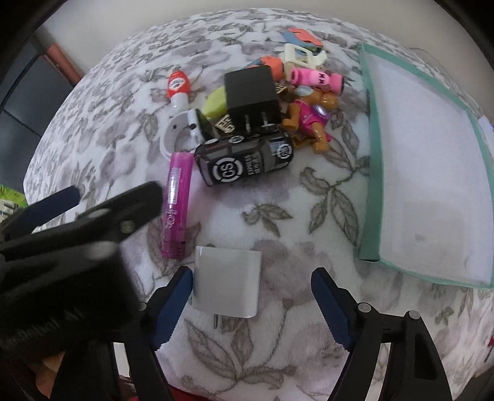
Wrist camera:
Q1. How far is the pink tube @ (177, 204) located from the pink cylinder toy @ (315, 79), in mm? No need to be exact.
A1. about 143mm

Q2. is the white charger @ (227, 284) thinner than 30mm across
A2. no

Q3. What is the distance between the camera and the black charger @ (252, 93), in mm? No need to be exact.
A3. about 115mm

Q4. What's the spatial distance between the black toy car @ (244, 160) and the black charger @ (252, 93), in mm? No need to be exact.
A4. about 53mm

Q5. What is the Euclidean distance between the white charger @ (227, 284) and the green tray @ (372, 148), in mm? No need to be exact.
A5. about 156mm

